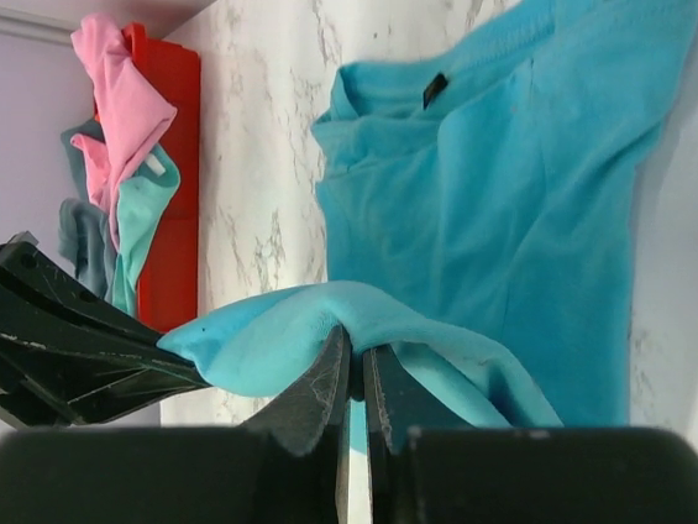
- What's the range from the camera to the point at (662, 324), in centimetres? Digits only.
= 18.5
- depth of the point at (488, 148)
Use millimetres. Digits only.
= 233
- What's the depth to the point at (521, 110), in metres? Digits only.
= 0.218
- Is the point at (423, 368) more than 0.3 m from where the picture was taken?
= no
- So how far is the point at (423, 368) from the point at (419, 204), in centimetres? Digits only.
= 15.3
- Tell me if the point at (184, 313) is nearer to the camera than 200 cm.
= yes
